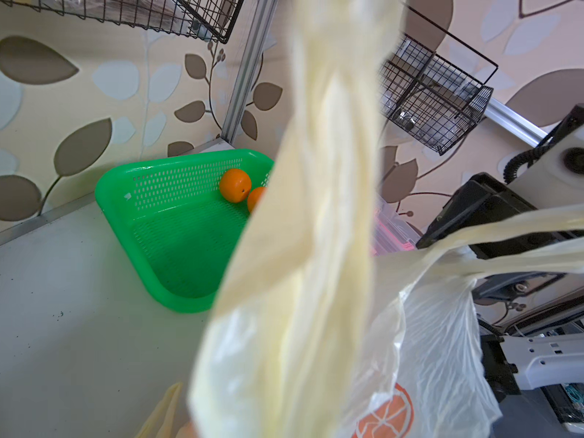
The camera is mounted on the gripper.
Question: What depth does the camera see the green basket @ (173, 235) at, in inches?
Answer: Looks like 17.8 inches.

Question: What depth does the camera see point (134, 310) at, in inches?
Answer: Looks like 13.8 inches.

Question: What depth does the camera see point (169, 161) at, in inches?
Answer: Looks like 17.2 inches.

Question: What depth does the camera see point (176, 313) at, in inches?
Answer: Looks like 14.7 inches.

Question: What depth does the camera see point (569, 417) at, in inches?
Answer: Looks like 24.3 inches.

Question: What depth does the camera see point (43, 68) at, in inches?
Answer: Looks like 11.3 inches.

